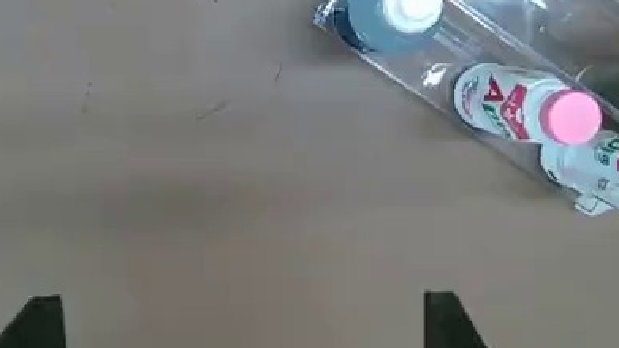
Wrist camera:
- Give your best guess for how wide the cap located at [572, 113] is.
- 4.2 centimeters
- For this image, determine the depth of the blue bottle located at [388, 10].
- 40.9 centimeters
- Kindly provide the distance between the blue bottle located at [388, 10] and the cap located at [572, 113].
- 15.5 centimeters
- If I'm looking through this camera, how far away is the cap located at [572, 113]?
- 43.5 centimeters
